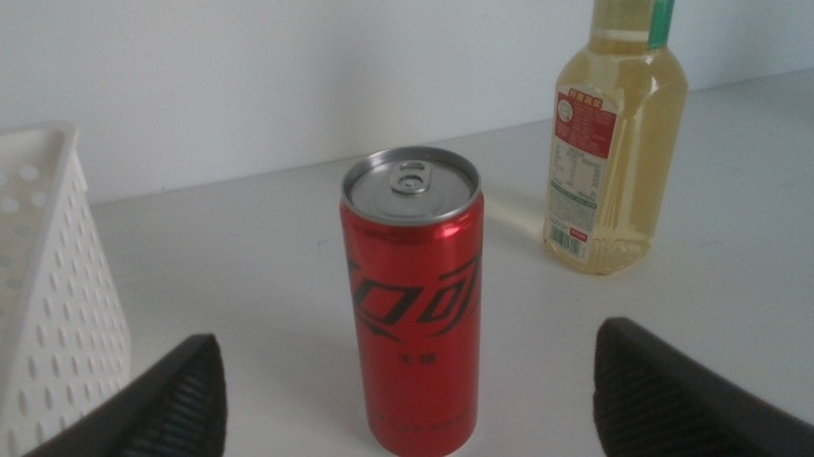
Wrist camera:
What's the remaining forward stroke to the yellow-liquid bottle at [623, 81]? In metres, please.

0.244 metres along the approach axis.

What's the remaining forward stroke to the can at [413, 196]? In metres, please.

0.111 metres along the approach axis.

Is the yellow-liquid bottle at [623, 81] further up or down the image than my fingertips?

In the image, the yellow-liquid bottle at [623, 81] appears further up.

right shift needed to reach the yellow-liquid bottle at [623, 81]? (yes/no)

Yes.

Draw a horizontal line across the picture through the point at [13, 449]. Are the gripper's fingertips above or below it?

In the picture, the gripper's fingertips are above the point at [13, 449].

